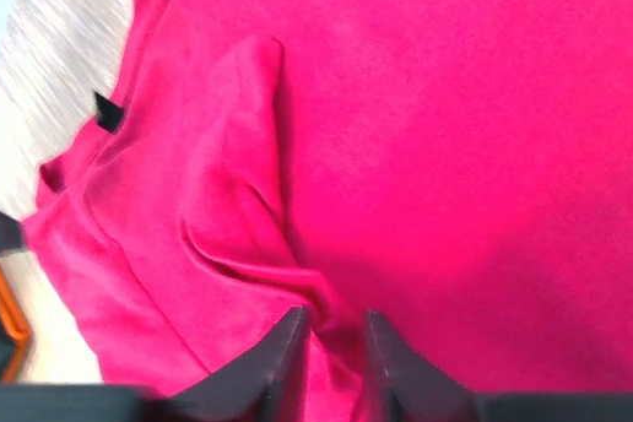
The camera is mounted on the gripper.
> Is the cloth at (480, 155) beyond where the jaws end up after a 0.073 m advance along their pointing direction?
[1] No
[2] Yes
1
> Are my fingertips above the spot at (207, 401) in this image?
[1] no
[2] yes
2
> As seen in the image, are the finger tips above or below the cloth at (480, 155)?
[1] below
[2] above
1
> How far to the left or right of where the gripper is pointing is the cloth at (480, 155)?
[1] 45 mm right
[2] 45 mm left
1
